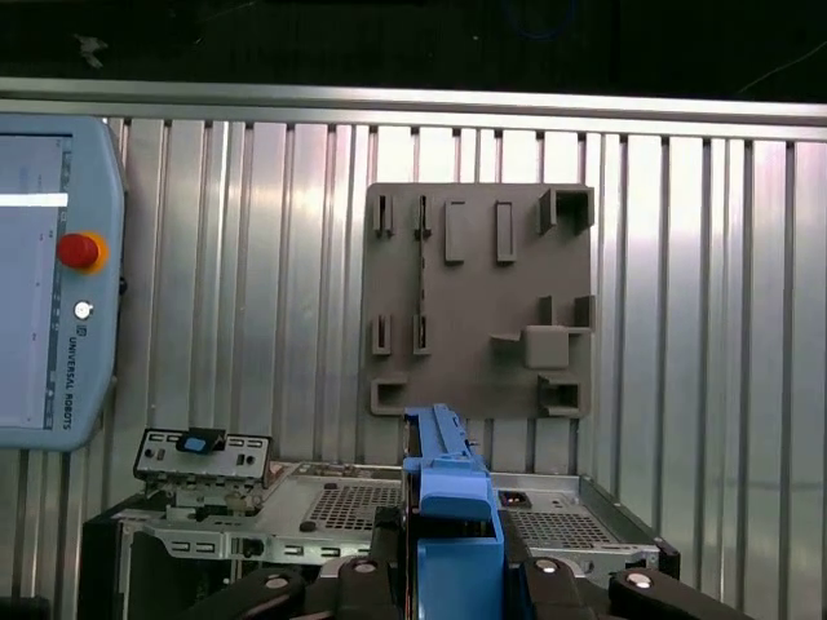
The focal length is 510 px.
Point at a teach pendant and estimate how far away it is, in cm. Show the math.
Pixel: (39, 271)
Edge pixels: (62, 115), (62, 451)
Size in pixels = 451 - 115 = 336 px
Real size ≈ 29.5 cm
Depth = focal length × real size / size in pixels = 510 × 29.5 / 336 = 44.8 cm
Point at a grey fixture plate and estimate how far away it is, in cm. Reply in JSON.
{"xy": [478, 296], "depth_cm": 46.9}
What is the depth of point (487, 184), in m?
0.471
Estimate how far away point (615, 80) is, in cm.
128.0
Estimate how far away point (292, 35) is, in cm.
129.7
